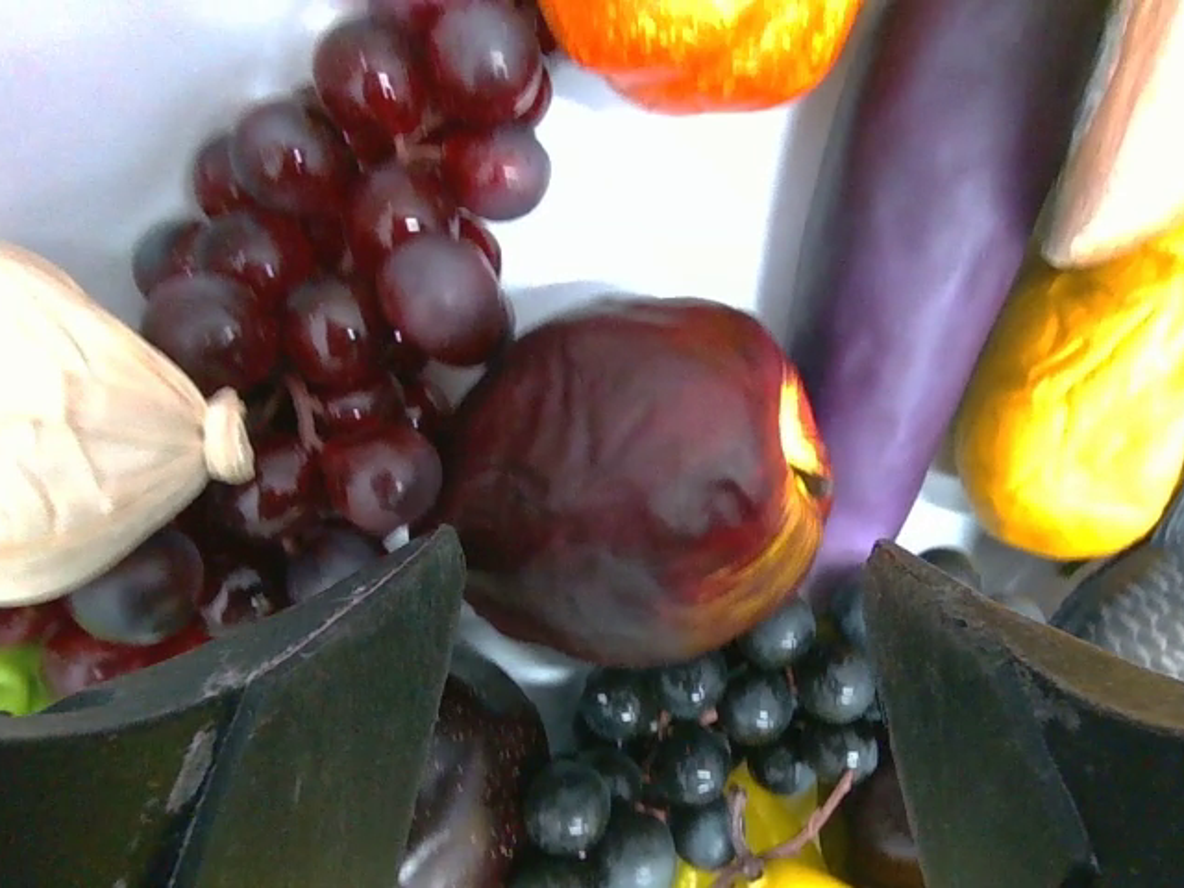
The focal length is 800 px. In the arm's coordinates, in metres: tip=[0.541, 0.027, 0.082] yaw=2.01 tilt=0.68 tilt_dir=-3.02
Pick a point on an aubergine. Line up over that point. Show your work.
Aubergine: at (957, 110)
Spot straight below the gripper: (657, 552)
Gap right in the image ≈ 0.066 m
Gap up in the image ≈ 0.083 m
Image right, in the arm's axes = (cos(yaw), sin(yaw)) = (cos(2.01), sin(2.01)) = (-0.425, 0.905)
Image up, in the arm's axes = (-sin(yaw), cos(yaw)) = (-0.905, -0.425)
Move = gap right × image right + gap up × image up = 0.066 × (-0.425, 0.905) + 0.083 × (-0.905, -0.425) = (-0.103, 0.024) m
New position = tip + move = (0.541, 0.027) + (-0.103, 0.024) = (0.438, 0.051) m
Length of the move = √((-0.103)² + 0.024²) = 0.106 m
Lined up to begin with (within 0.02 m)? 0.106 ≥ 0.02, so no
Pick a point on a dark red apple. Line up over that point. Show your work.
Dark red apple: at (635, 504)
Spot straight below the gripper: (657, 552)
Gap right in the image ≈ -0.006 m
Gap up in the image ≈ 0.011 m
Image right, in the arm's axes = (cos(yaw), sin(yaw)) = (cos(2.01), sin(2.01)) = (-0.425, 0.905)
Image up, in the arm's axes = (-sin(yaw), cos(yaw)) = (-0.905, -0.425)
Move = gap right × image right + gap up × image up = -0.006 × (-0.425, 0.905) + 0.011 × (-0.905, -0.425) = (-0.007, -0.010) m
New position = tip + move = (0.541, 0.027) + (-0.007, -0.010) = (0.534, 0.017) m
Length of the move = √((-0.007)² + (-0.010)²) = 0.012 m
Lined up to begin with (within 0.02 m)? 0.012 < 0.02, so yes
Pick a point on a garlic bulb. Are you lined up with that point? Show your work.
Garlic bulb: at (69, 443)
Spot straight below the gripper: (657, 552)
Gap right in the image ≈ -0.087 m
Gap up in the image ≈ 0.028 m
Image right, in the arm's axes = (cos(yaw), sin(yaw)) = (cos(2.01), sin(2.01)) = (-0.425, 0.905)
Image up, in the arm's axes = (-sin(yaw), cos(yaw)) = (-0.905, -0.425)
Move = gap right × image right + gap up × image up = -0.087 × (-0.425, 0.905) + 0.028 × (-0.905, -0.425) = (0.012, -0.091) m
New position = tip + move = (0.541, 0.027) + (0.012, -0.091) = (0.553, -0.064) m
Length of the move = √(0.012² + (-0.091)²) = 0.092 m
Lined up (within 0.02 m)? 0.092 ≥ 0.02, so no
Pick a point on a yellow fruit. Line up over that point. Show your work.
Yellow fruit: at (1142, 343)
Spot straight below the gripper: (657, 552)
Gap right in the image ≈ 0.110 m
Gap up in the image ≈ 0.036 m
Image right, in the arm's axes = (cos(yaw), sin(yaw)) = (cos(2.01), sin(2.01)) = (-0.425, 0.905)
Image up, in the arm's axes = (-sin(yaw), cos(yaw)) = (-0.905, -0.425)
Move = gap right × image right + gap up × image up = 0.110 × (-0.425, 0.905) + 0.036 × (-0.905, -0.425) = (-0.079, 0.084) m
New position = tip + move = (0.541, 0.027) + (-0.079, 0.084) = (0.462, 0.111) m
Length of the move = √((-0.079)² + 0.084²) = 0.115 m
Lined up to begin with (within 0.02 m)? 0.115 ≥ 0.02, so no
